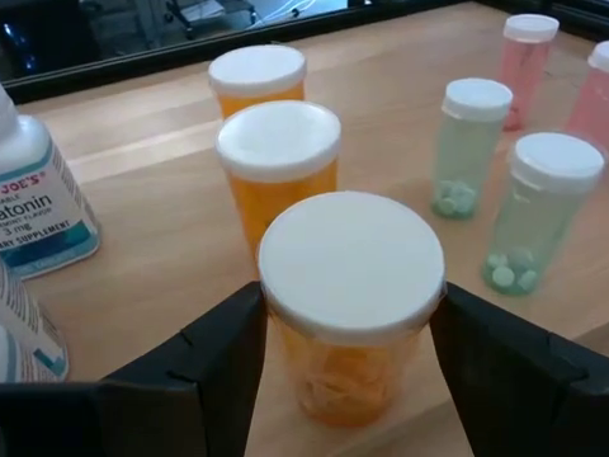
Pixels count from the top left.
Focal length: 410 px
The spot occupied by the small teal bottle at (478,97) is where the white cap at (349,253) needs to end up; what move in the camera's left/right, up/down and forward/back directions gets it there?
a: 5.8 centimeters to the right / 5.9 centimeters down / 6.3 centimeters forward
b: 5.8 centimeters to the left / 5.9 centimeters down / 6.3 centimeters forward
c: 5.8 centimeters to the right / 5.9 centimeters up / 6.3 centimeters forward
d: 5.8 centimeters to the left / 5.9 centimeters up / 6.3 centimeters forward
c
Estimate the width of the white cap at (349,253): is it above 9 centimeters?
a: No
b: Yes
a
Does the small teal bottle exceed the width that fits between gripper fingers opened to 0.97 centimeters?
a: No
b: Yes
b
